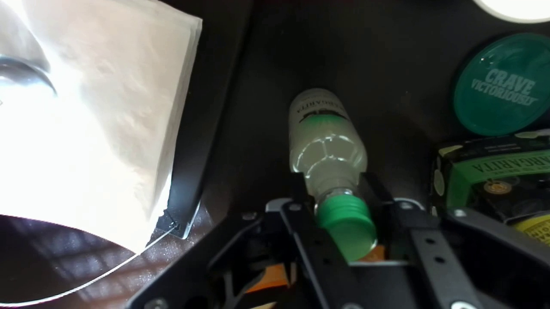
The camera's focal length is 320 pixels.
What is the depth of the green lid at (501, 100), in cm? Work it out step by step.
Real span ≈ 8.4 cm
Opposite edges: (501, 38), (501, 134)
Span in pixels = 134 - 38 = 96 px
Distance = focal length * real span / span in pixels = 320 * 8.4 / 96 = 28.0 cm
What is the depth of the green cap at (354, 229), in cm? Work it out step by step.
Real span ≈ 2.9 cm
Opposite edges: (329, 197), (370, 250)
Span in pixels = sqrt((370 - 329)^2 + (250 - 197)^2) = 67 px
Distance = focal length * real span / span in pixels = 320 * 2.9 / 67 = 13.9 cm
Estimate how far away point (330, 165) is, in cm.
17.1
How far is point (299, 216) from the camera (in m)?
0.121
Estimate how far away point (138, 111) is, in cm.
19.7
